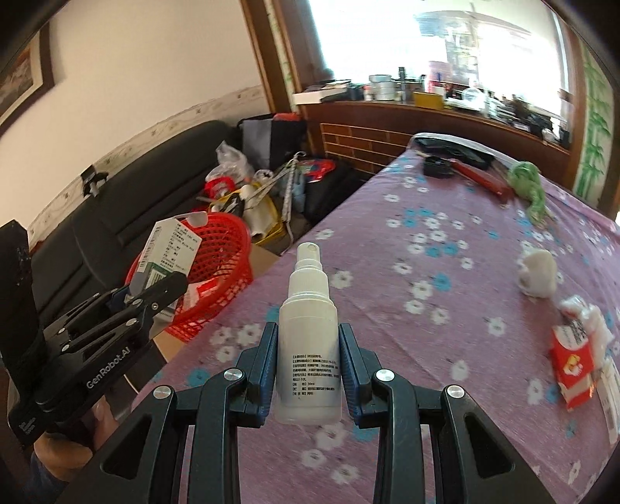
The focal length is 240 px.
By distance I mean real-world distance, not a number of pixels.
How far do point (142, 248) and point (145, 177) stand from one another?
0.335 m

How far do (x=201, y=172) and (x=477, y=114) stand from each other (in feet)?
3.954

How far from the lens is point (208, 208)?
972 mm

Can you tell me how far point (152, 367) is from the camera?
2.019 feet

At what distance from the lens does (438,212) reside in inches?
12.62

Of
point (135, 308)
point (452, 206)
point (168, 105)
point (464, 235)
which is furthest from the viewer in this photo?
point (168, 105)

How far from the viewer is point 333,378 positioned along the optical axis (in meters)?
0.096

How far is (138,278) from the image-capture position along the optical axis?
15.2cm

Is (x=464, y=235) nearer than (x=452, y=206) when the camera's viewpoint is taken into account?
Yes

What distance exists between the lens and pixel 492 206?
30.9 centimetres

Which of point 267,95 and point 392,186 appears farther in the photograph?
point 267,95

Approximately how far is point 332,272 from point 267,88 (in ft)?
4.377

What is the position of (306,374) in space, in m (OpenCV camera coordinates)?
(0.000, 0.045, 0.094)

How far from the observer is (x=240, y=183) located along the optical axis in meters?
0.970

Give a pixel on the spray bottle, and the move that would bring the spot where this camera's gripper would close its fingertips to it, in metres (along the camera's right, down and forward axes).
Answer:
(308, 341), offset (0.000, -0.004, -0.027)

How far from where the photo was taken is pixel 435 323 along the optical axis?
20.4 centimetres

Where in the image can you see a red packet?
(571, 361)

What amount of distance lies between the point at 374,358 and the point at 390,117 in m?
0.912

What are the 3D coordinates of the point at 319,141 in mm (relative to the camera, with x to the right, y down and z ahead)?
(71, -654, 1109)
